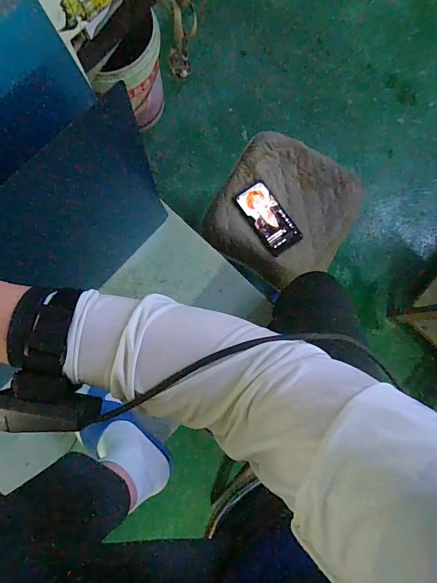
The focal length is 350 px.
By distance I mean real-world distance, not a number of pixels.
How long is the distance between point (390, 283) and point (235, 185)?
826 millimetres

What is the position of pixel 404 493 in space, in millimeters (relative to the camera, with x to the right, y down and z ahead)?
(77, 84, 147)

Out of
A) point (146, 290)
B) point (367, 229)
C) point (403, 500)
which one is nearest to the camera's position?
point (403, 500)

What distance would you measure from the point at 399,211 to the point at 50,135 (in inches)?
50.83

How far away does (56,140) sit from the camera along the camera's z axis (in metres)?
0.46

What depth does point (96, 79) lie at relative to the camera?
34.91 inches

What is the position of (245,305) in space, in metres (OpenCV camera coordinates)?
(0.054, 0.028, 0.705)

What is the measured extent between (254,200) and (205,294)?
24.8 cm

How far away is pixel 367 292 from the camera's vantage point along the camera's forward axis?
4.311 feet

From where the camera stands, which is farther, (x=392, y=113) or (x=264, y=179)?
(x=392, y=113)

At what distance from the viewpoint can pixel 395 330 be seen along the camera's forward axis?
1.29 metres

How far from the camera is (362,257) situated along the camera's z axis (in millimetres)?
1343

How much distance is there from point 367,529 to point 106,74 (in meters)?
1.05

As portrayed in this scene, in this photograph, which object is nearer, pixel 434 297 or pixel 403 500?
pixel 403 500

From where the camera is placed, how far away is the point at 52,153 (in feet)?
1.54

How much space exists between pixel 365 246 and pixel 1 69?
1253 millimetres

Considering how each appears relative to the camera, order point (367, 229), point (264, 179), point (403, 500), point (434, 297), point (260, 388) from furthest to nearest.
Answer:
point (367, 229)
point (434, 297)
point (264, 179)
point (260, 388)
point (403, 500)

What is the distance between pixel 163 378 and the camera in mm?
242

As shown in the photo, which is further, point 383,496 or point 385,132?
point 385,132

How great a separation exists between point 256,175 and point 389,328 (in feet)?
2.73

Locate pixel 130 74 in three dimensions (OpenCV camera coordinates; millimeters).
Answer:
(-237, -587, 955)

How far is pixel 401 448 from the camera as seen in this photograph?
0.530ft

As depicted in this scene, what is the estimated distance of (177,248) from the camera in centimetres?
72.0
